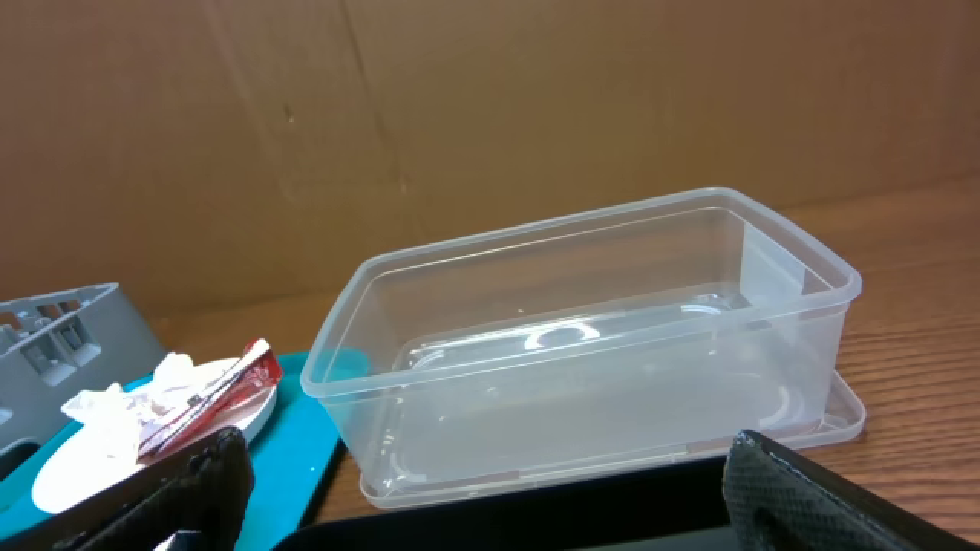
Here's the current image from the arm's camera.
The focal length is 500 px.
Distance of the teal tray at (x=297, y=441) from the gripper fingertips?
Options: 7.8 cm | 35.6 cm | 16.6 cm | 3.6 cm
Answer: 35.6 cm
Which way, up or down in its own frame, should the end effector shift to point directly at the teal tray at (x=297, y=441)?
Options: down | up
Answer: down
